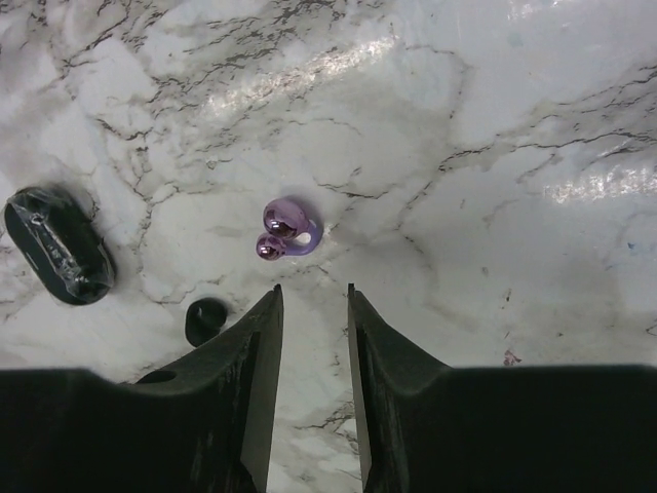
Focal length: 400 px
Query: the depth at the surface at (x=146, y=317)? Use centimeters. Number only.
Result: 23.4
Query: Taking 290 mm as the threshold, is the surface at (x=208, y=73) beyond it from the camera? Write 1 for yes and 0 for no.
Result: 0
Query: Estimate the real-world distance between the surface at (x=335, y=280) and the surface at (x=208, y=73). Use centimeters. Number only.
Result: 10.2
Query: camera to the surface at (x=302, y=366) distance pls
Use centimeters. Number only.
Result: 21.1
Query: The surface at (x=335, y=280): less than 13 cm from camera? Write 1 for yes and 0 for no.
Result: 0
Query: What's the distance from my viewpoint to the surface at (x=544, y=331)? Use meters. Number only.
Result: 0.162
